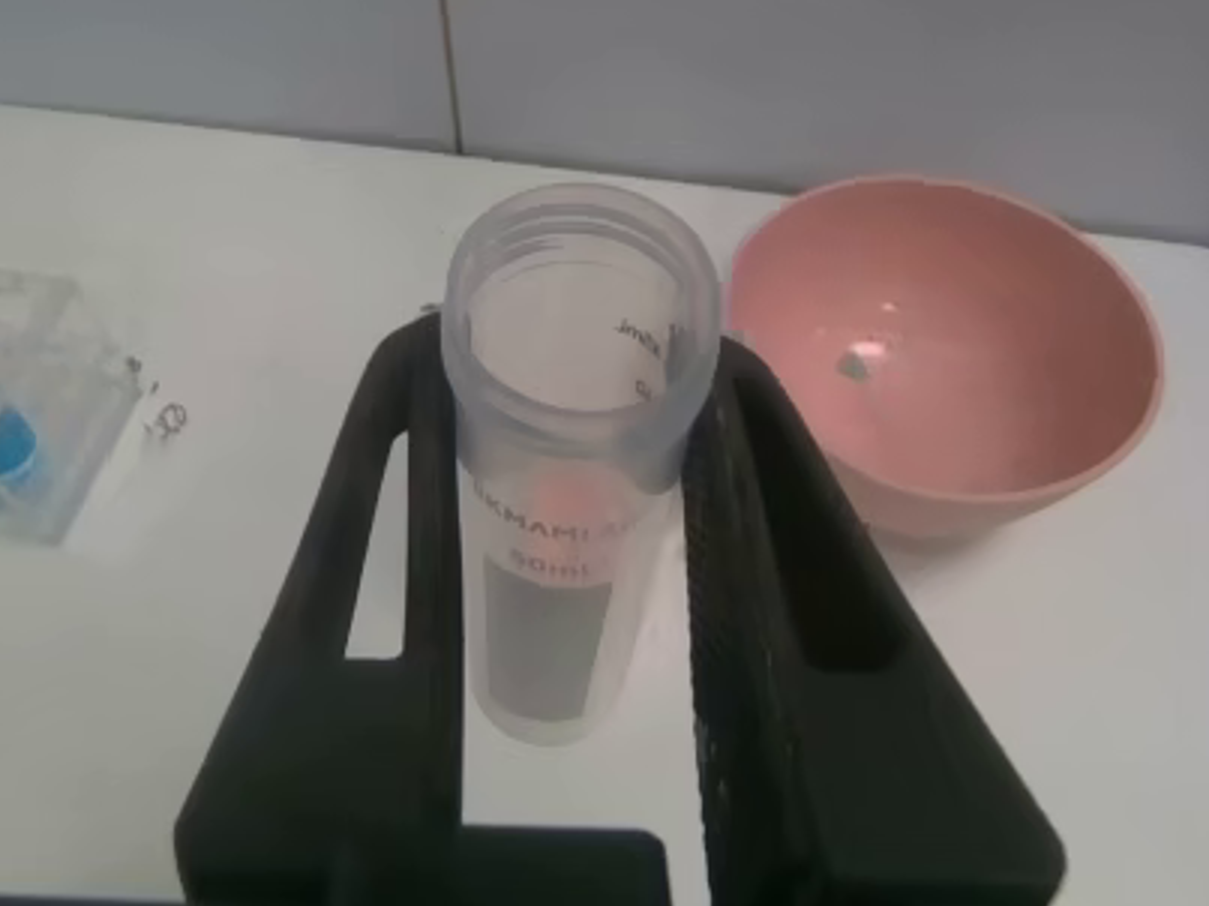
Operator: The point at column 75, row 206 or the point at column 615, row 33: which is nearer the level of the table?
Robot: The point at column 75, row 206.
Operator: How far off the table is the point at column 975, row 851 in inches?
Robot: 10.7 inches.
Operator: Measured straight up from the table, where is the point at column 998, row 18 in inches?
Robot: 4.2 inches.
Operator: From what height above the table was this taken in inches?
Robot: 13.6 inches.
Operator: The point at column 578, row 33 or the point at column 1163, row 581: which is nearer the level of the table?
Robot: The point at column 1163, row 581.
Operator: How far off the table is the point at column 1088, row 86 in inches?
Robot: 3.1 inches.
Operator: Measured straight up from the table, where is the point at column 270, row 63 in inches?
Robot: 1.9 inches.
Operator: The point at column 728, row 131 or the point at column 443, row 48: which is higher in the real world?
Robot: The point at column 443, row 48.
